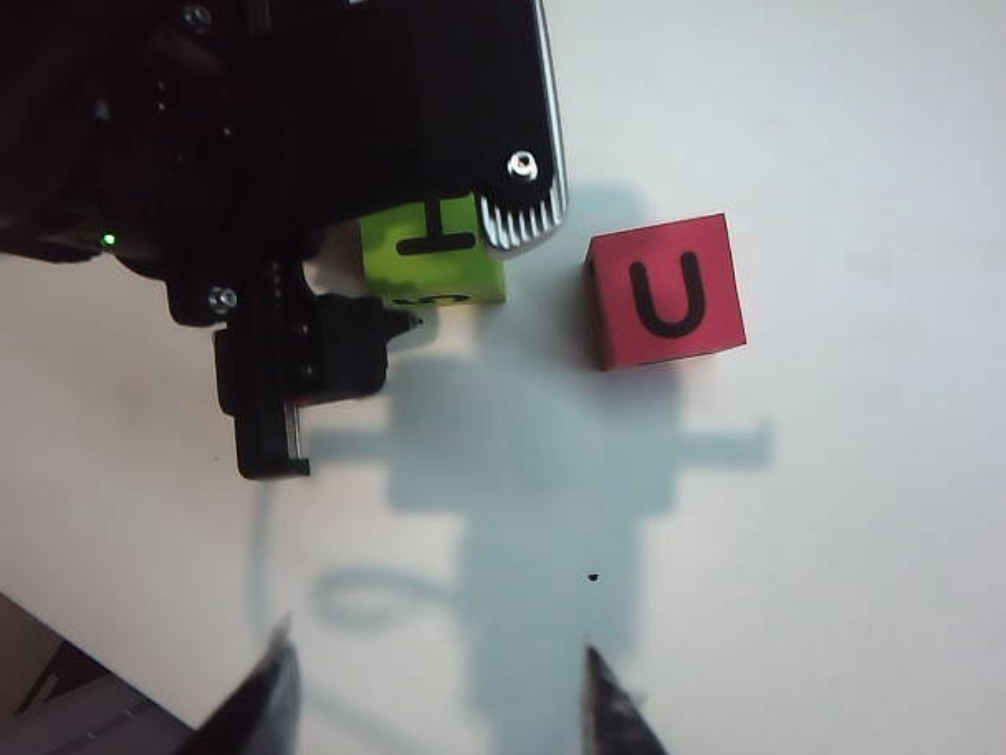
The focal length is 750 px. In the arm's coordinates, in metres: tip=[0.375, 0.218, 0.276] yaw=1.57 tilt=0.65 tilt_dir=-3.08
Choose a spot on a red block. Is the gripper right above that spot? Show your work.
Red block: pixel (665, 285)
Where the gripper would land: (516, 507)
Error right in the image ≈ 0.057 m
Error up in the image ≈ 0.088 m
Image right, in the arm's axes = (cos(yaw), sin(yaw)) = (cos(1.57), sin(1.57)) = (0.001, 1.000)
Image up, in the arm's axes = (-sin(yaw), cos(yaw)) = (-1.000, 0.001)
Move = error right × image right + error up × image up = 0.057 × (0.001, 1.000) + 0.088 × (-1.000, 0.001) = (-0.088, 0.057) m
New position = tip + move = (0.375, 0.218) + (-0.088, 0.057) = (0.287, 0.275) m
Distance to move = √((-0.088)² + 0.057²) = 0.105 m
Lined up (within 0.02 m)? 0.105 ≥ 0.02, so no
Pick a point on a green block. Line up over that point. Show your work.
Green block: pixel (426, 257)
Where the gripper would land: (516, 507)
Error right in the image ≈ -0.035 m
Error up in the image ≈ 0.099 m
Image right, in the arm's axes = (cos(yaw), sin(yaw)) = (cos(1.57), sin(1.57)) = (0.001, 1.000)
Image up, in the arm's axes = (-sin(yaw), cos(yaw)) = (-1.000, 0.001)
Move = error right × image right + error up × image up = -0.035 × (0.001, 1.000) + 0.099 × (-1.000, 0.001) = (-0.099, -0.035) m
New position = tip + move = (0.375, 0.218) + (-0.099, -0.035) = (0.276, 0.183) m
Distance to move = √((-0.099)² + (-0.035)²) = 0.105 m
Lined up to begin with (within 0.02 m)? 0.105 ≥ 0.02, so no
